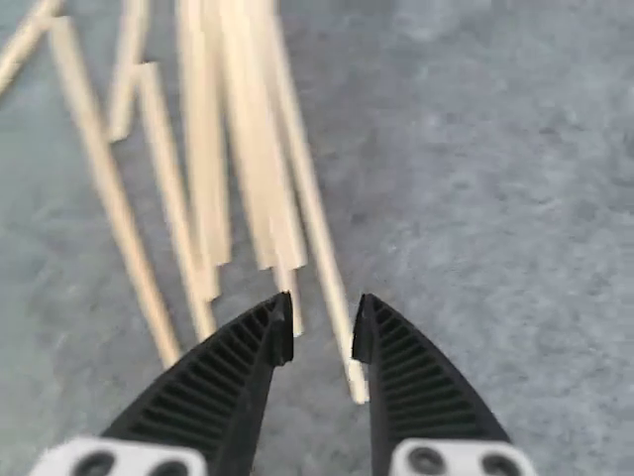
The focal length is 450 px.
**Question:** Tell me how far into the scene the point at <597, 76> sits, measured from the camera. Give it in cm. No need to be exact.
**Answer:** 18 cm

**Question:** In this picture, how far from the camera is the point at <321, 229>, in cm? No need to be exact.
**Answer:** 18 cm

**Question:** Need depth of the point at <603, 93> from the camera. Give it in cm. No need to be exact.
**Answer:** 18 cm

**Question:** Is the point at <572, 297> more than 12 cm from where the picture was taken?
**Answer:** yep

